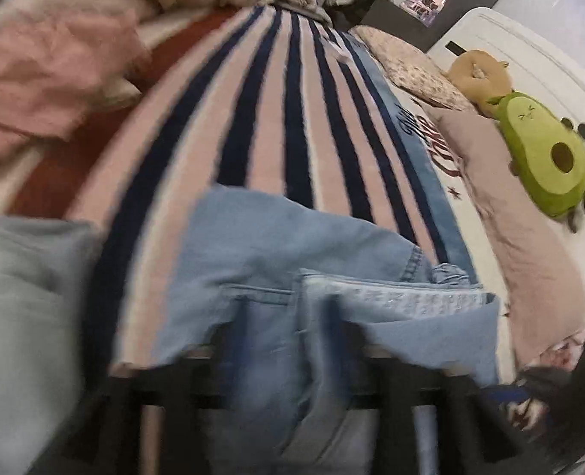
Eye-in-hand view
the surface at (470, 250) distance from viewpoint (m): 0.345
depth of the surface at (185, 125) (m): 0.241
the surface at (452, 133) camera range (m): 0.533
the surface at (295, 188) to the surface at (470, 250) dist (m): 0.301
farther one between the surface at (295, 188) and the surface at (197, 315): surface at (295, 188)
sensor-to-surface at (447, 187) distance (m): 0.420
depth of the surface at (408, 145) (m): 0.441
